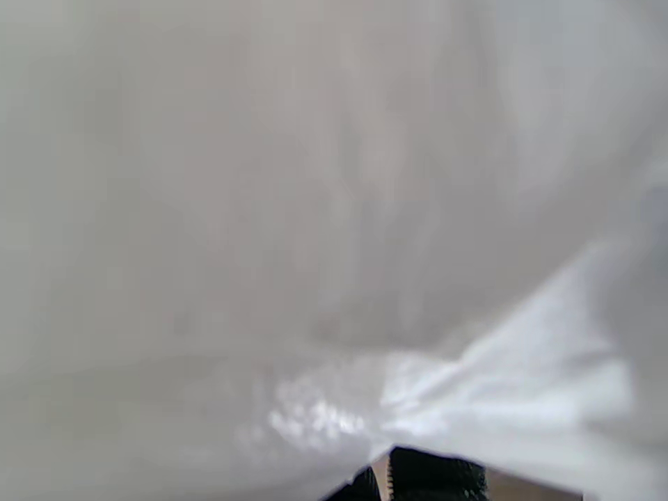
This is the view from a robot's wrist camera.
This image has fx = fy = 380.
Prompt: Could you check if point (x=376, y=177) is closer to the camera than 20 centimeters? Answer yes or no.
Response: Yes

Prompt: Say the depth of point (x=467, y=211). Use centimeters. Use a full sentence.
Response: Point (x=467, y=211) is at a depth of 7.7 centimeters.

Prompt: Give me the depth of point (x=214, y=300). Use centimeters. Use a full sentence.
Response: The range from the camera to point (x=214, y=300) is 7.5 centimeters.

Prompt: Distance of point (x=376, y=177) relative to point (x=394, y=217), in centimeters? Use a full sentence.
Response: The distance from point (x=394, y=217) to point (x=376, y=177) is 0.9 centimeters.

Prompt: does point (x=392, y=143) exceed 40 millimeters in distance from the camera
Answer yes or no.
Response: Yes

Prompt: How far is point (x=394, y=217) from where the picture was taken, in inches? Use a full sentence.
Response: The range from the camera to point (x=394, y=217) is 3.0 inches.

